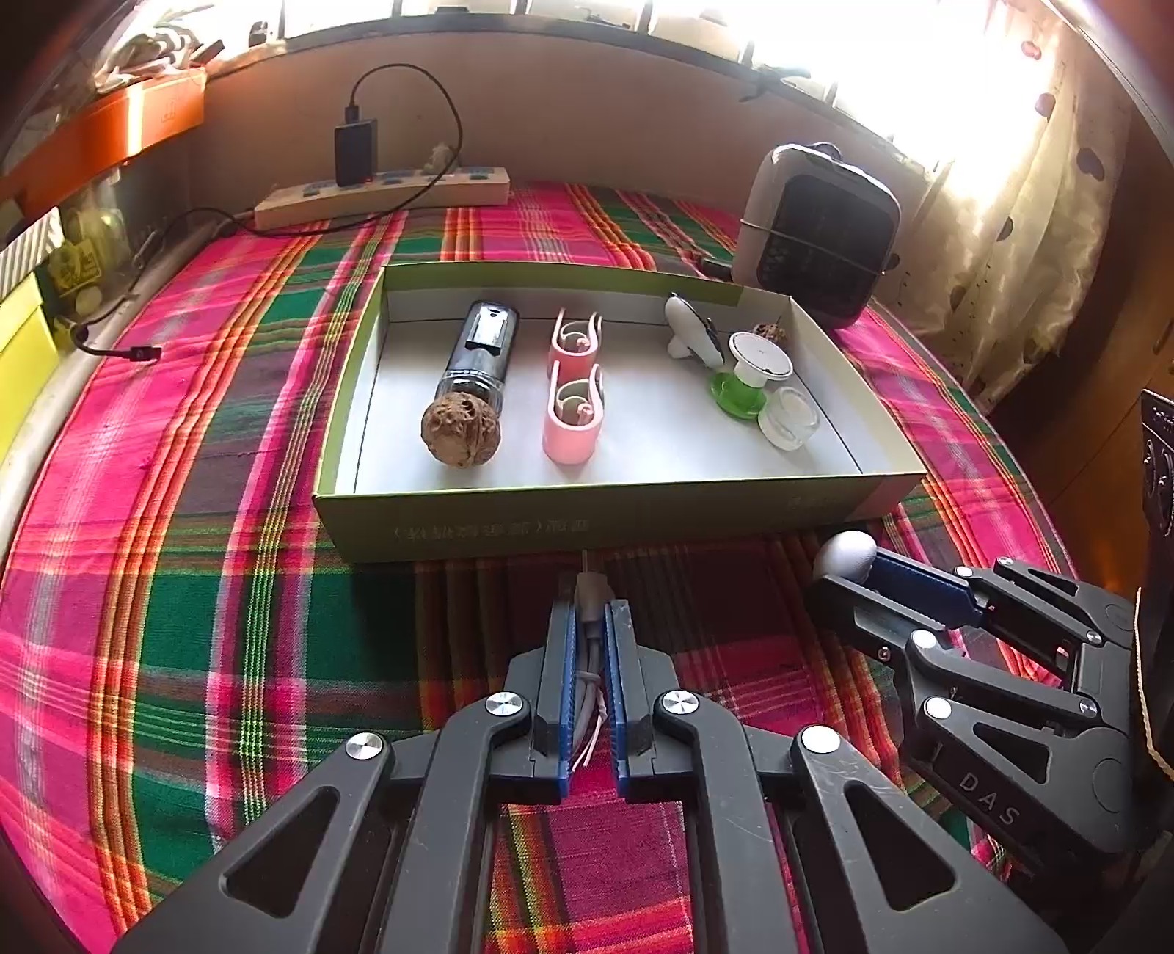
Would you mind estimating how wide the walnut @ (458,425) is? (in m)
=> roughly 0.027 metres
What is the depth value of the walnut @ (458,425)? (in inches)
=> Estimated at 5.7 inches.
